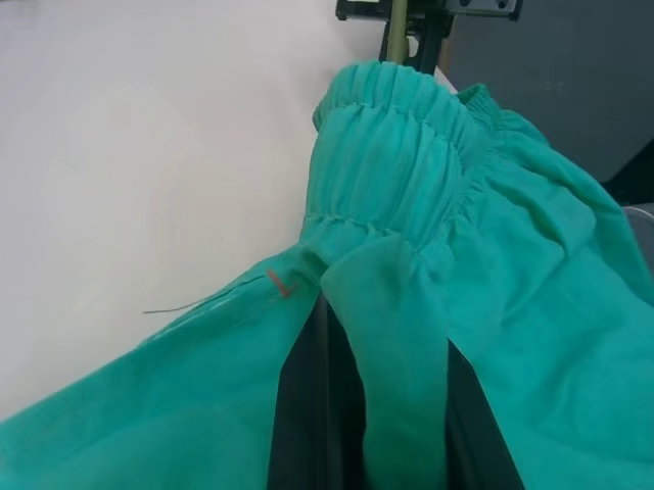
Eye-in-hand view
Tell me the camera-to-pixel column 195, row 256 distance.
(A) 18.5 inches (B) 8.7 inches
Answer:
(B)
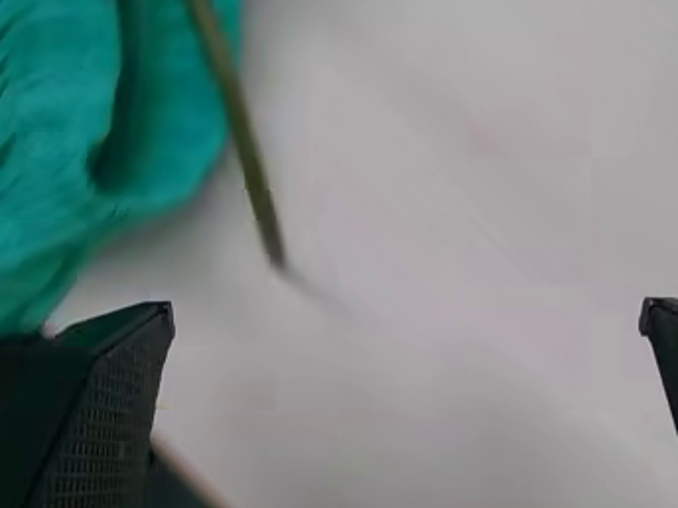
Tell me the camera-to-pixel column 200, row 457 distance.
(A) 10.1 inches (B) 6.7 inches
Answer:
(B)
